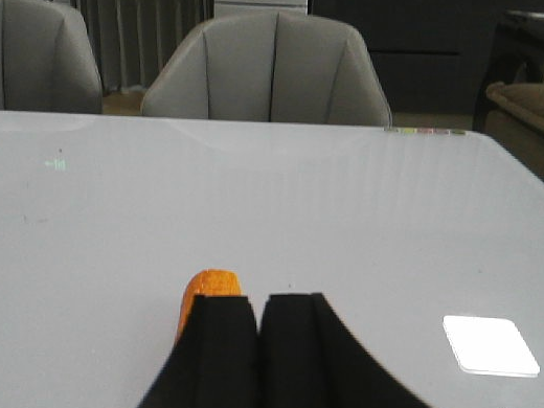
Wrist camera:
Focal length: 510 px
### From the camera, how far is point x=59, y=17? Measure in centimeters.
112.2

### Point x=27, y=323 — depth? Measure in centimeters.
39.5

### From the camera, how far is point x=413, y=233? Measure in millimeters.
562

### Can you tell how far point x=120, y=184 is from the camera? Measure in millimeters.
640

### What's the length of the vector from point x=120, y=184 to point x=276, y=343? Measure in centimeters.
57.4

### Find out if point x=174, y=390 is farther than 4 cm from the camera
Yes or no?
yes

